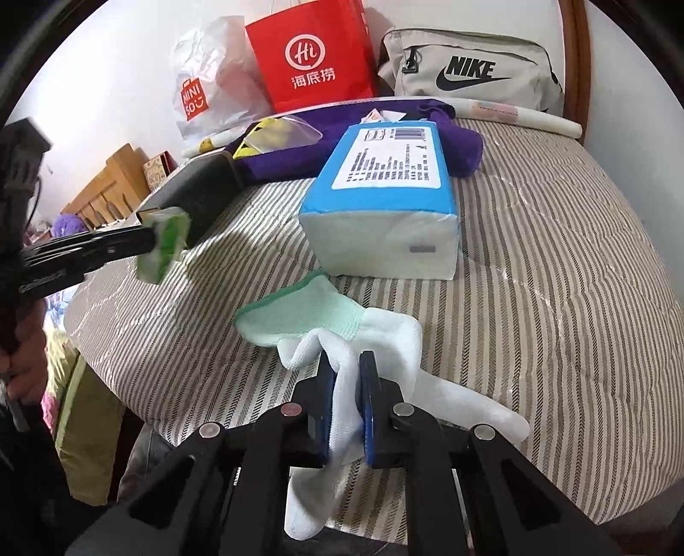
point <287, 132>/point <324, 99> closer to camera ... point <287, 132>
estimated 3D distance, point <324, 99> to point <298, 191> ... 0.34 m
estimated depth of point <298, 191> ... 0.28 m
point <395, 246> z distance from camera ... 0.15 m
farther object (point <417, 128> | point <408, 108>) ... point <408, 108>
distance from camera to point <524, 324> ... 0.13 m
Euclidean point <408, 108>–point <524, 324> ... 0.38 m
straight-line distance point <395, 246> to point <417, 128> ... 0.13 m
